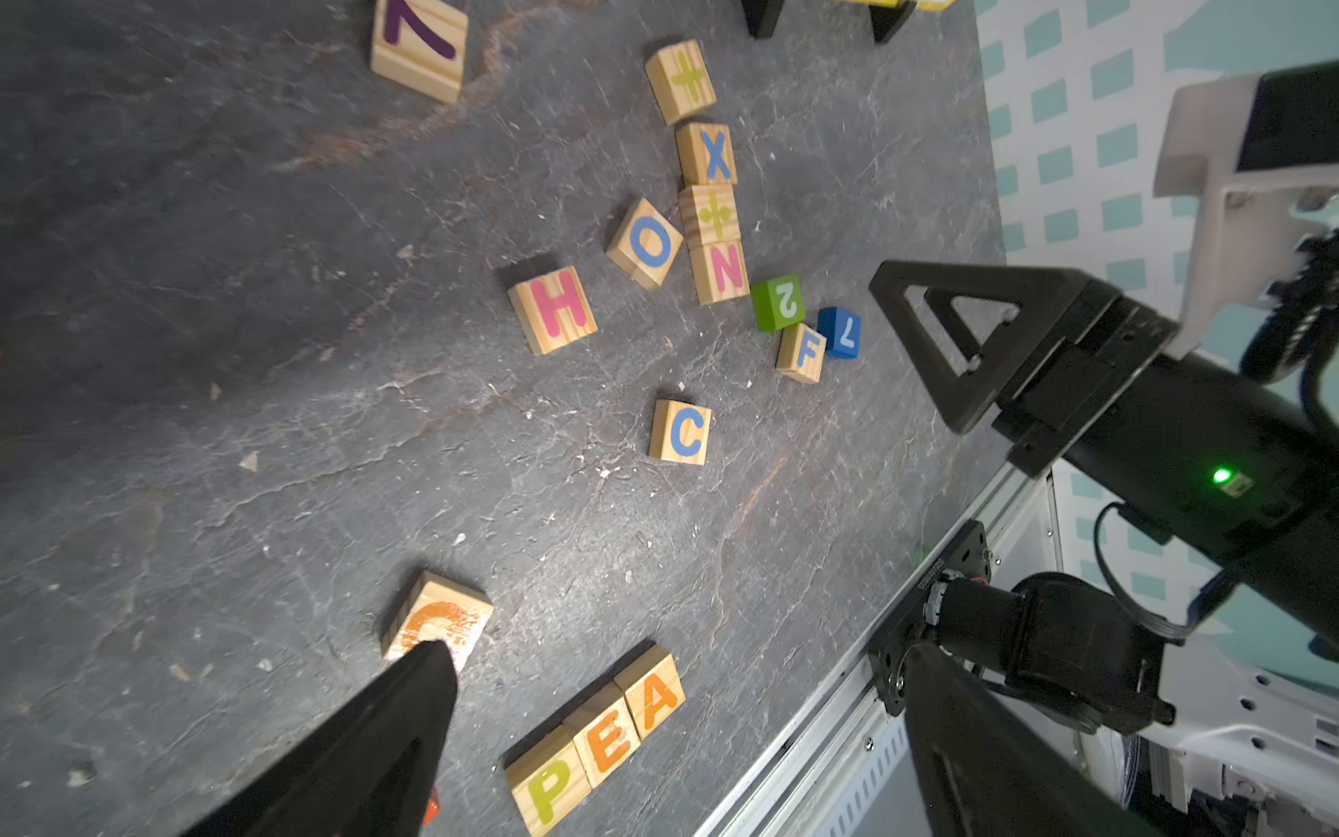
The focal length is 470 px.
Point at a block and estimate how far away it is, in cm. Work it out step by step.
Location: (551, 303)
Opposite edges: (521, 323), (585, 296)
Size in pixels = √((585 - 521)² + (323 - 296)²) = 69 px
True size ≈ 3.1 cm
Distance = focal length × true size / size in pixels = 470 × 3.1 / 69 = 21.1 cm
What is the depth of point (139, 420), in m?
0.147
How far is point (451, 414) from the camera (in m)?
0.199
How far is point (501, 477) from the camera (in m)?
0.211
